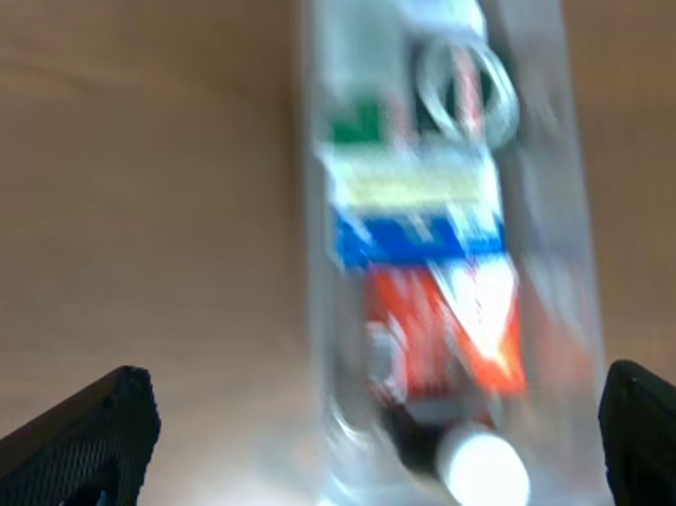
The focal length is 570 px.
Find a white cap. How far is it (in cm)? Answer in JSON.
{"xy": [482, 470], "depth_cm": 26.1}
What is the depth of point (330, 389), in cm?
33.7
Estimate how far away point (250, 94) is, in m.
0.38
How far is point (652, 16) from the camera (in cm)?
42.8
